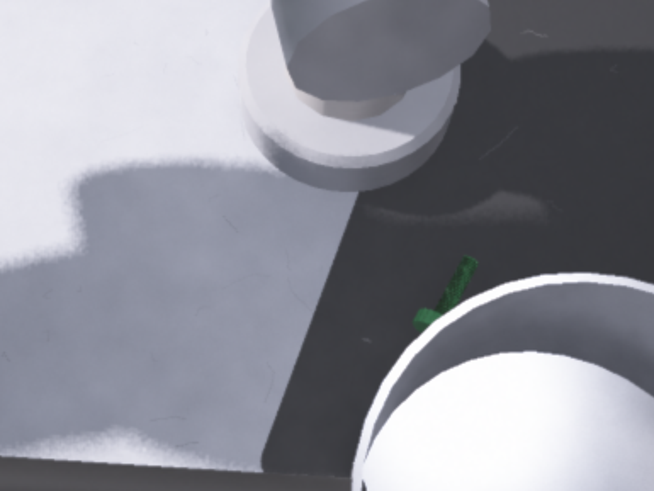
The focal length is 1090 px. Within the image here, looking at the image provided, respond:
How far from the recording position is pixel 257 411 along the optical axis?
47.8cm

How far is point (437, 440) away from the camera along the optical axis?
0.473m

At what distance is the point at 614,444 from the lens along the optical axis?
477mm

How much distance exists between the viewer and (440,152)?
52.5cm

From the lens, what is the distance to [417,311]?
497 millimetres

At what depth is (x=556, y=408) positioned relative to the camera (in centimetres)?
48.1
